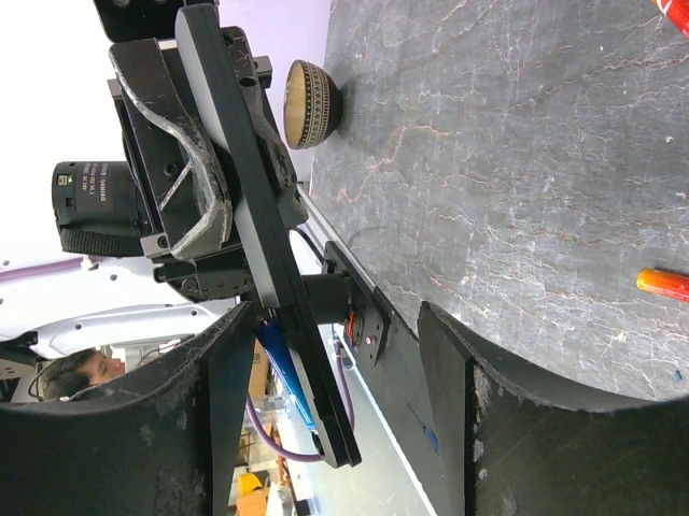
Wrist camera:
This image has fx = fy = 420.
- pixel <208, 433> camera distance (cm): 9.0
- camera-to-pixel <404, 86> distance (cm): 40.2
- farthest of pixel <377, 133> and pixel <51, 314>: pixel <377, 133>
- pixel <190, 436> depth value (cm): 7.9
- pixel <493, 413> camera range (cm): 7.6
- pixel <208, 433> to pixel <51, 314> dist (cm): 35.1
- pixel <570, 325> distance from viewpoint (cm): 23.8
